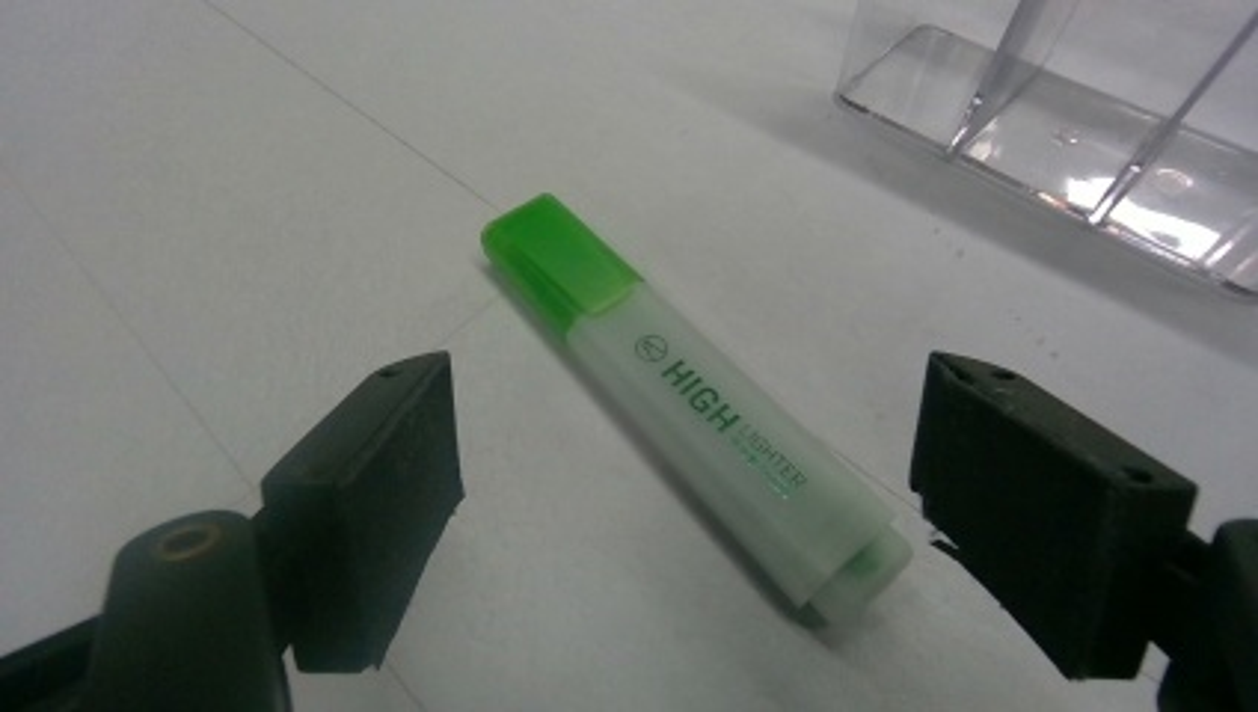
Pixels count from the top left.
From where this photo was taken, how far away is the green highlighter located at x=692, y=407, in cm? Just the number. 13.4
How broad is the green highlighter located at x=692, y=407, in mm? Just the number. 24
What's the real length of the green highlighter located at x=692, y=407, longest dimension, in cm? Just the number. 12.0
